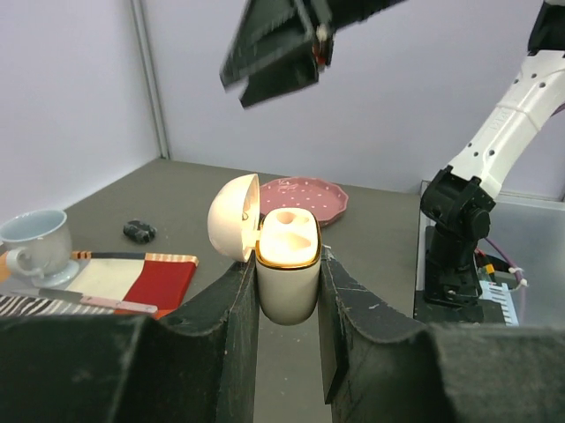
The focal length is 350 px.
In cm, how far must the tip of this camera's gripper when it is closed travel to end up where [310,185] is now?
64.2

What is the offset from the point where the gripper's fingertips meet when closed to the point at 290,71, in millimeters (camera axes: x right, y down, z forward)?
(2, -154, 180)

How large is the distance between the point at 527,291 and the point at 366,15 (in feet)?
1.483

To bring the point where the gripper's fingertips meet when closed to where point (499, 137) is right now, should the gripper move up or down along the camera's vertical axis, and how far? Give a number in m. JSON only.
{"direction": "up", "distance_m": 0.116}

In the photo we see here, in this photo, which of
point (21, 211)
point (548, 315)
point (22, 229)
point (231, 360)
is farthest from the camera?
point (21, 211)

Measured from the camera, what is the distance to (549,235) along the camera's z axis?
622 millimetres

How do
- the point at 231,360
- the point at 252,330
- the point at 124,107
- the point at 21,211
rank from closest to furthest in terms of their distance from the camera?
1. the point at 231,360
2. the point at 252,330
3. the point at 21,211
4. the point at 124,107

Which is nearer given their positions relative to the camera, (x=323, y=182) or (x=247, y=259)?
(x=247, y=259)

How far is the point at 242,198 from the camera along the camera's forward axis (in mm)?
114

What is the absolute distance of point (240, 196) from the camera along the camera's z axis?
0.379ft

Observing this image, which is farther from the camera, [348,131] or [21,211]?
[348,131]

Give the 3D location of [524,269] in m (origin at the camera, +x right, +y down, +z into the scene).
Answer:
(0.379, 0.091, 0.544)

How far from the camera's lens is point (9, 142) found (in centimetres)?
62.9

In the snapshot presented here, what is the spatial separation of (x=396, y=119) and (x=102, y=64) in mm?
685

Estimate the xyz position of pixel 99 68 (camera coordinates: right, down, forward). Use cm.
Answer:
(-43.0, -33.0, 78.1)

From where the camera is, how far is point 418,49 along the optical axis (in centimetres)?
68.7

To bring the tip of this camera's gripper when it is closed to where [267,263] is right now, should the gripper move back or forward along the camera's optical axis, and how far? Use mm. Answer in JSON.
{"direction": "back", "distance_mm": 36}

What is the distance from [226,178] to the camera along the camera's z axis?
0.850m

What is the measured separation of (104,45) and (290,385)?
0.822 meters

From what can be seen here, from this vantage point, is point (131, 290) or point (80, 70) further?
point (80, 70)

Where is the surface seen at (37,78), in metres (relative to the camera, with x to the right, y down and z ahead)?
(-0.482, -0.258, 0.659)

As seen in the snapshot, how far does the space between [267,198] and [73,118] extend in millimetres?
456

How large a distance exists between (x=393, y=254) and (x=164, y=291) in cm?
37.1

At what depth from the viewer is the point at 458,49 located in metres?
0.665

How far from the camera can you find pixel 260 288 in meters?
0.119

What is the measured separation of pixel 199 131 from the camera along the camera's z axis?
0.957 metres

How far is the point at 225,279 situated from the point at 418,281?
47.8cm
